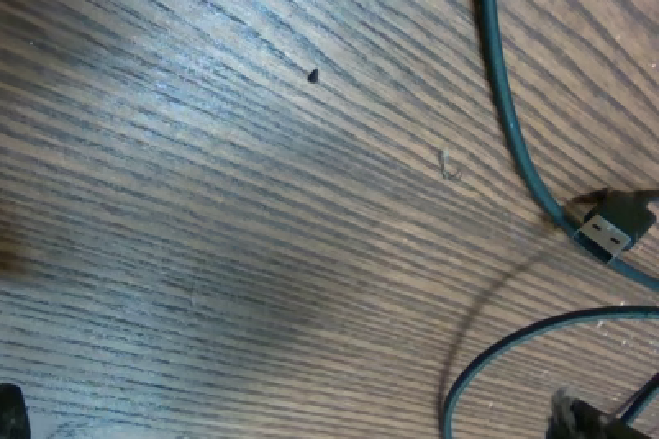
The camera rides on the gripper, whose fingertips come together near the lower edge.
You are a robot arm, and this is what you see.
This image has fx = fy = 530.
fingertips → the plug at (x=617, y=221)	0.12 metres
